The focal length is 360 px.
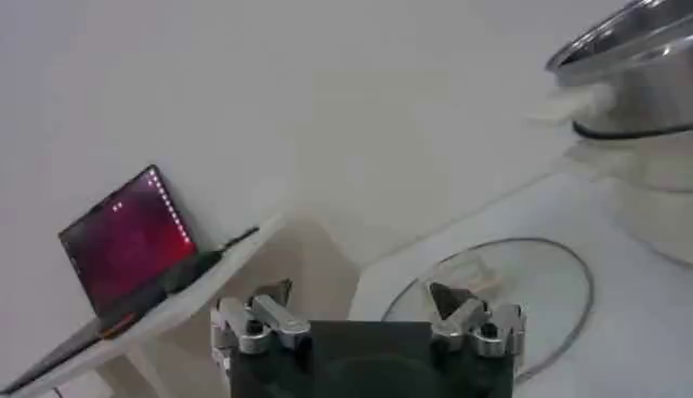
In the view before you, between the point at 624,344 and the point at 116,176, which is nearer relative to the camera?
the point at 624,344

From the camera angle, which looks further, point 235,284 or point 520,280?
point 235,284

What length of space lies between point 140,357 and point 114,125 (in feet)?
1.981

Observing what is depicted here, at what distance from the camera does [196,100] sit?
762 mm

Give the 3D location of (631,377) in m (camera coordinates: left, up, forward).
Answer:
(-0.231, -0.143, 0.285)

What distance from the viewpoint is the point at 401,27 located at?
0.626 m

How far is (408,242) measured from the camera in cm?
77.6

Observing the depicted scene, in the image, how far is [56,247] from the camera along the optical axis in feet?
3.266

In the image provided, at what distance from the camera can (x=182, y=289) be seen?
58.9 cm

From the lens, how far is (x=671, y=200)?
0.297 m

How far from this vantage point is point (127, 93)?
0.793 m

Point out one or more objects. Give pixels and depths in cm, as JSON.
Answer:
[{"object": "laptop", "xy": [125, 243], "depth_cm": 90.3}, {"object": "cover", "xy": [520, 287], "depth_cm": 44.9}]

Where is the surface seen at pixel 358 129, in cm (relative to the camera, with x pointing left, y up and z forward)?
(-3.0, 14.0, 70.8)

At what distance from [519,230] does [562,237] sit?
3.19 inches

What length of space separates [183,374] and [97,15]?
3.072ft

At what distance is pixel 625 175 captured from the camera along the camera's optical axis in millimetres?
313

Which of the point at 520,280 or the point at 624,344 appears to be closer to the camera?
the point at 624,344

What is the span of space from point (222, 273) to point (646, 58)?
554mm
